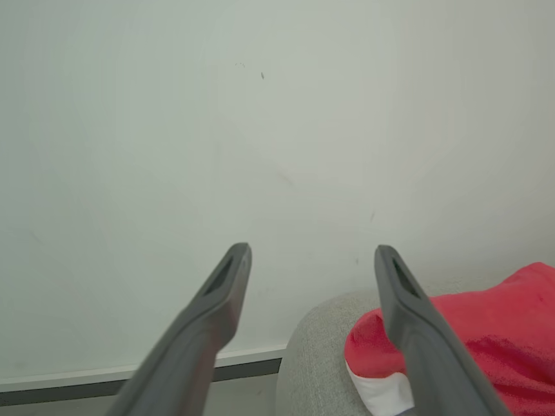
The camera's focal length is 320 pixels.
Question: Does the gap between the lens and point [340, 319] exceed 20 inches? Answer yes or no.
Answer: No.

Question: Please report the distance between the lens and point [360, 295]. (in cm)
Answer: About 36.6 centimeters.

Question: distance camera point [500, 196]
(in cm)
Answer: About 57.0 centimeters.

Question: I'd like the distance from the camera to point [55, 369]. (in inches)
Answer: About 25.5 inches.

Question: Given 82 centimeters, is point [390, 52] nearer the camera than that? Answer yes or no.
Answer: Yes.

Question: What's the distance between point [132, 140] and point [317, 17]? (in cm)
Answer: About 33.7 centimeters.

